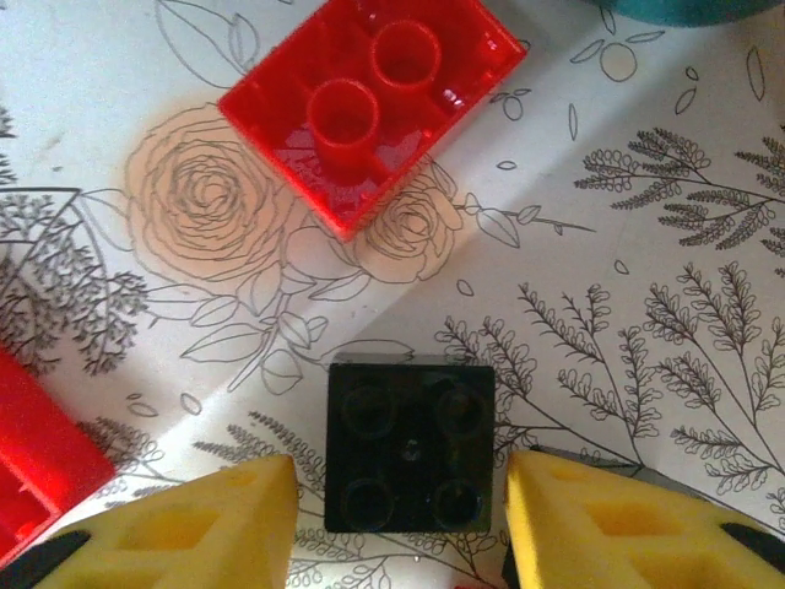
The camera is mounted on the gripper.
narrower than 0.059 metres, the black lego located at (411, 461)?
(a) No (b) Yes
b
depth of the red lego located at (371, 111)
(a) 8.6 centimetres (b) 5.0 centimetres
a
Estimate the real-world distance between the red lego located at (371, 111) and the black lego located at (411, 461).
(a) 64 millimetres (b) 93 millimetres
a
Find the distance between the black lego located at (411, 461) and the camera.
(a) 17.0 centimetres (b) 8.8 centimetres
b
